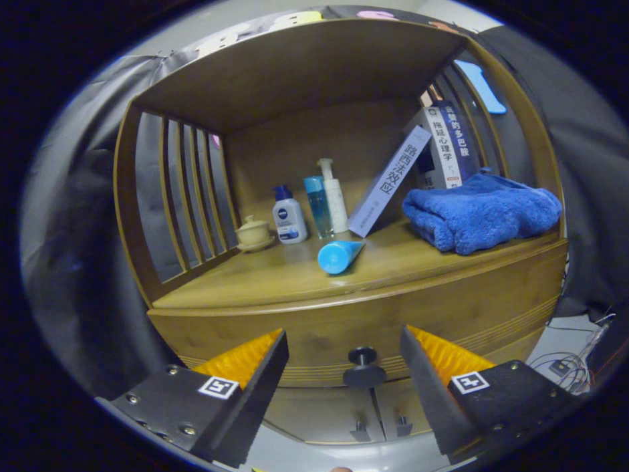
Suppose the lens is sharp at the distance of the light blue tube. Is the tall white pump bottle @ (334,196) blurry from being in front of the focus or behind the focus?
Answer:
Behind the focus
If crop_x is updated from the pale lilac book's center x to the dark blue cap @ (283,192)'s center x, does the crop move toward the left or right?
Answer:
Left
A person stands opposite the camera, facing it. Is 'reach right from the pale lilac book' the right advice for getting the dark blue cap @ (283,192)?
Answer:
Yes
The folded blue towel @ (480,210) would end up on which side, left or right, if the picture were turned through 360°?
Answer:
Right
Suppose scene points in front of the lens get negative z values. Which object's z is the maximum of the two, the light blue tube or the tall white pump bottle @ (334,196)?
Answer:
The light blue tube
